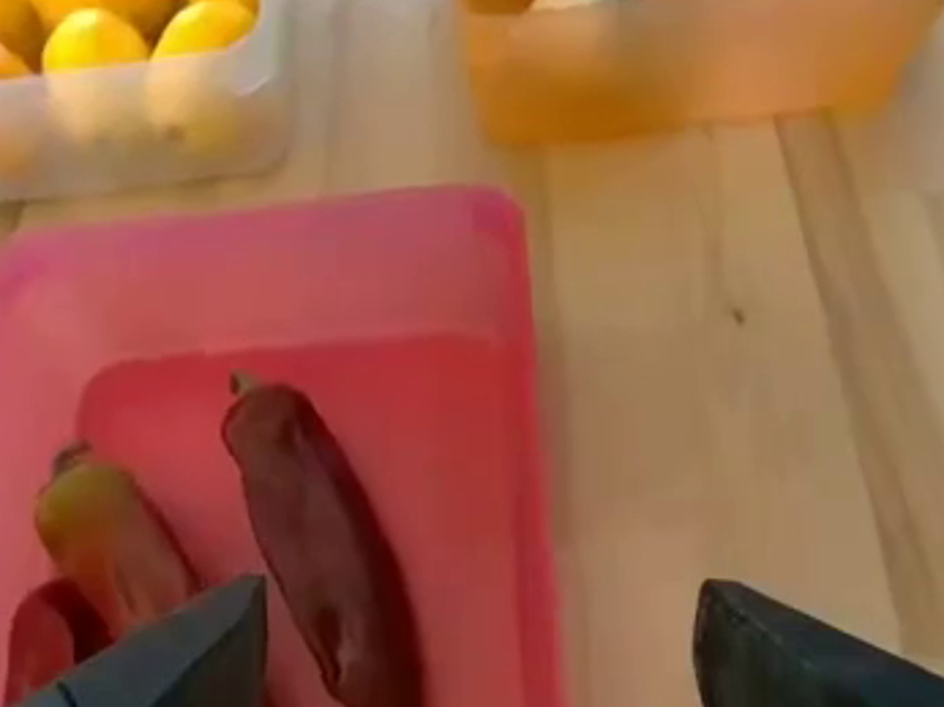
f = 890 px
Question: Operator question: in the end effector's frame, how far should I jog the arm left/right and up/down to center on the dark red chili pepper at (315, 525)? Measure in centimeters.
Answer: left by 3.3, down by 5.3

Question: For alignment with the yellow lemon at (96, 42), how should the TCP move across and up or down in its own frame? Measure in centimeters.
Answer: left by 13.5, up by 10.1

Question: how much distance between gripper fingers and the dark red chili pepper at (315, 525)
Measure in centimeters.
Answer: 16.9

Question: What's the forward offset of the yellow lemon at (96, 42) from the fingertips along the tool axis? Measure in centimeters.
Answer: 31.7

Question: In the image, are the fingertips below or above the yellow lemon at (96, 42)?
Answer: below

